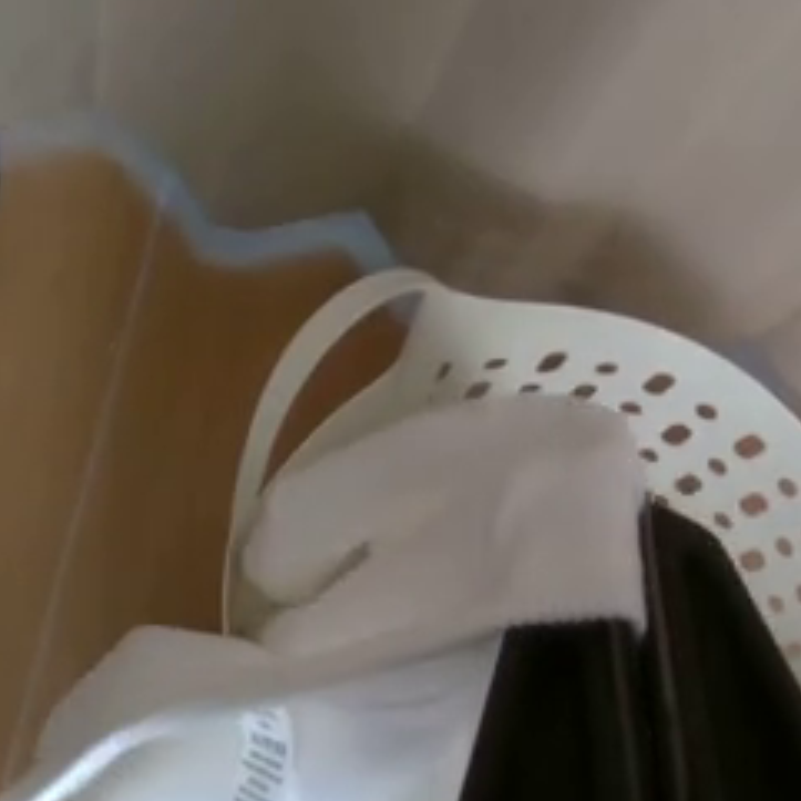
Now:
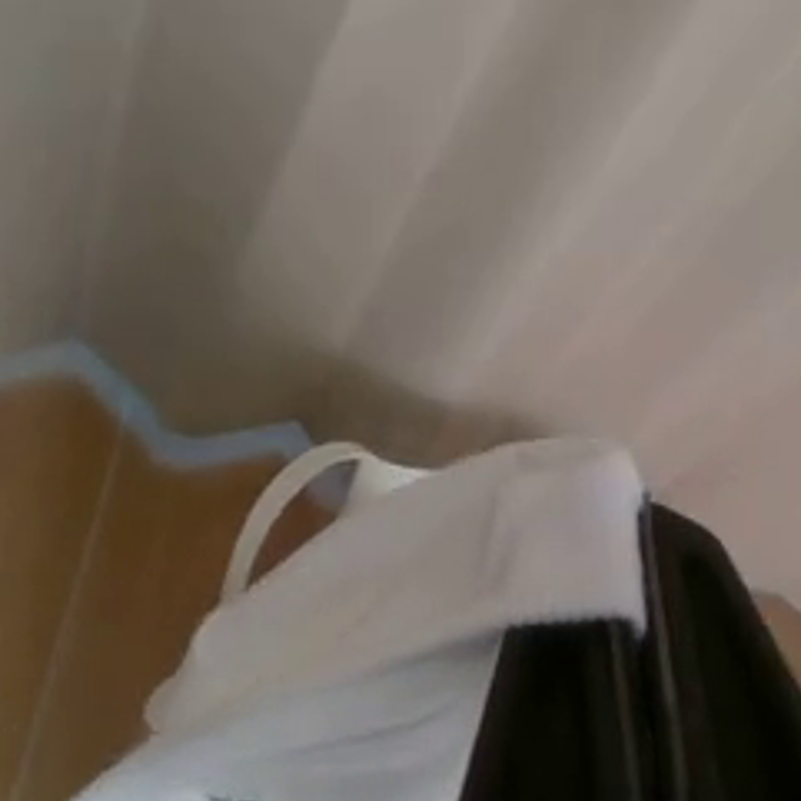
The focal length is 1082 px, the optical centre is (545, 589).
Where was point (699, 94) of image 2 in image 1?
out of view
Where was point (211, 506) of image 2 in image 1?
[264, 310]
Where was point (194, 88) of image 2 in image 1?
out of view
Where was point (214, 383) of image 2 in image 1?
[262, 165]
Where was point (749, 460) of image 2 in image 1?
out of view
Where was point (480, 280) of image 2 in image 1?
[593, 40]
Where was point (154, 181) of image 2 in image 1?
out of view
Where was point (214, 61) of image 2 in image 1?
out of view
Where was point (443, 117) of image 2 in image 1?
out of view
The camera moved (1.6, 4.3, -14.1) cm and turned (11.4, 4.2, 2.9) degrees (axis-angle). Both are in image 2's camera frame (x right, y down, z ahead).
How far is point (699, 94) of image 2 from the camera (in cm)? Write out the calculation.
Match in image 1: out of view, so can't triangulate
Depth ≈ 65.1 cm
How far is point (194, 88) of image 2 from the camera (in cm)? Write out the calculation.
Match in image 1: out of view, so can't triangulate
Depth ≈ 71.2 cm
